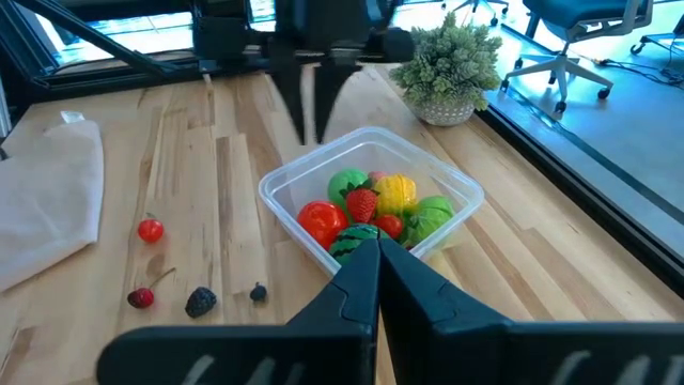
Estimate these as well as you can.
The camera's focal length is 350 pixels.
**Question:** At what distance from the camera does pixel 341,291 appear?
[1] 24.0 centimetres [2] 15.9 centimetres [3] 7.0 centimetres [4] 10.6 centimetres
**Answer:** 3

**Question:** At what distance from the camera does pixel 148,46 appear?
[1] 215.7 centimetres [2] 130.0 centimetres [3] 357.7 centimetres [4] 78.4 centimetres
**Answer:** 4

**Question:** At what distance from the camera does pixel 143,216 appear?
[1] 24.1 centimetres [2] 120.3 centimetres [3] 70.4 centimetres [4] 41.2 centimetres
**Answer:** 4

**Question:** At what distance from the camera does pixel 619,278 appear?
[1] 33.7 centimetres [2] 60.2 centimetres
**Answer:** 1

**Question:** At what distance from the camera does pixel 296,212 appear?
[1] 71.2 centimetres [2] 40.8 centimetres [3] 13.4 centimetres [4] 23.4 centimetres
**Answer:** 2

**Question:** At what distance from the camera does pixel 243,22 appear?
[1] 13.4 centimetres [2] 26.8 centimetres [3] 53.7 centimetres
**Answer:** 2

